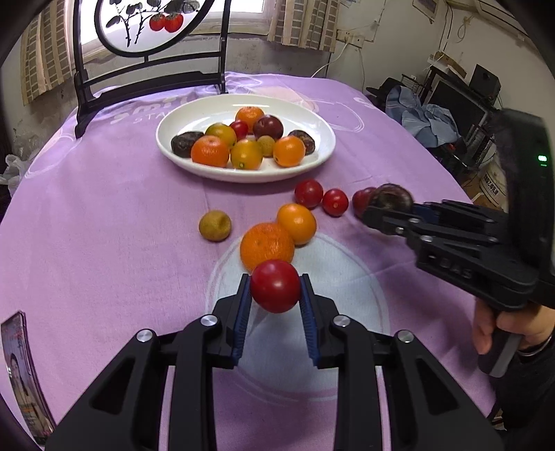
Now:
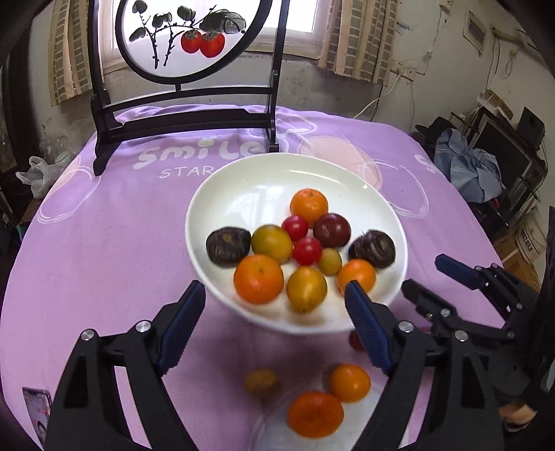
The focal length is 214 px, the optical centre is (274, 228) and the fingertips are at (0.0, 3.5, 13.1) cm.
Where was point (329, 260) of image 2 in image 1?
[264, 140]
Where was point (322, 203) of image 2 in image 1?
[259, 113]
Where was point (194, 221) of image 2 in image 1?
[162, 132]
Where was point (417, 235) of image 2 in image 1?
[350, 140]
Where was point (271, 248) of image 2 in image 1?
[219, 135]
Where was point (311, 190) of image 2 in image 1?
[250, 106]
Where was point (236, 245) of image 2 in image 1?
[193, 139]
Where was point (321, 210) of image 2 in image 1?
[258, 116]
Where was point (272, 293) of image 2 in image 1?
[219, 158]
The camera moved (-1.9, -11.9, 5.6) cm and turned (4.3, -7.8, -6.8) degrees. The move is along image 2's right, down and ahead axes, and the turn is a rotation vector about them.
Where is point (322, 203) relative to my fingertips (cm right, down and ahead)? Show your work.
Same point in image 1: (259, 113)
Lens distortion: too large to triangulate
Depth: about 23.9 cm
Right of the camera: about 5.5 cm
Down from the camera: about -2.9 cm
From the fingertips = (right, down, depth) - fingertips = (5.5, -2.9, 23.9) - (0.0, 3.5, 13.1) = (5.5, -6.4, 10.8) cm
Between the fingers? no
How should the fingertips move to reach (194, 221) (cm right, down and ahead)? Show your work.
Same point in image 1: (162, 132)
Lens distortion: too large to triangulate
Depth: about 21.3 cm
Right of the camera: about -8.4 cm
Down from the camera: about -0.7 cm
From the fingertips = (right, down, depth) - fingertips = (-8.4, -0.7, 21.3) - (0.0, 3.5, 13.1) = (-8.4, -4.2, 8.2) cm
Between the fingers? no
